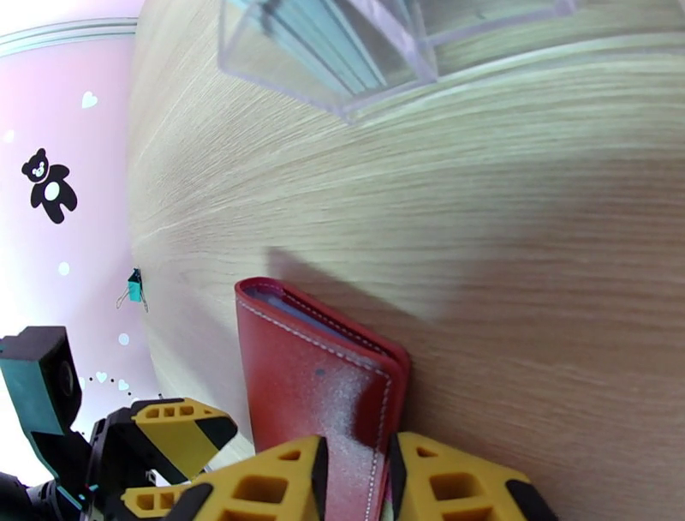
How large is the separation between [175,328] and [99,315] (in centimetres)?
34.8

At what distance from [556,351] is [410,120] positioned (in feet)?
0.20

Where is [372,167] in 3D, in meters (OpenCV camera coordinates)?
(0.005, -0.026, 0.091)

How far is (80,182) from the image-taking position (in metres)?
0.47

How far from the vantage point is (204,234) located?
195mm

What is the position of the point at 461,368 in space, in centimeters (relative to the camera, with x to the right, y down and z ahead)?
(2.6, 2.3, 8.1)

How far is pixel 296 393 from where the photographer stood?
0.374ft

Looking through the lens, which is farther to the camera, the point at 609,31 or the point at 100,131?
the point at 100,131

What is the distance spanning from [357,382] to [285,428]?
0.175 feet

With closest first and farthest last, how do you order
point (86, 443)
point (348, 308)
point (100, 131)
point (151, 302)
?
1. point (348, 308)
2. point (86, 443)
3. point (151, 302)
4. point (100, 131)

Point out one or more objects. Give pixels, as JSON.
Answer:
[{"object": "clear slotted stand", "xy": [385, 48]}]

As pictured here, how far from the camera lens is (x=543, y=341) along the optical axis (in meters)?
0.06

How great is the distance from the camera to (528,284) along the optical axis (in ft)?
0.21

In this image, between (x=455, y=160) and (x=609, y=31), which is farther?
(x=455, y=160)

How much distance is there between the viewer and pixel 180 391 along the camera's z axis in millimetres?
367

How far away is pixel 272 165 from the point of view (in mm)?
127

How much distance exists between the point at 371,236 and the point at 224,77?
12.2 cm

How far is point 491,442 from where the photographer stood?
0.08m
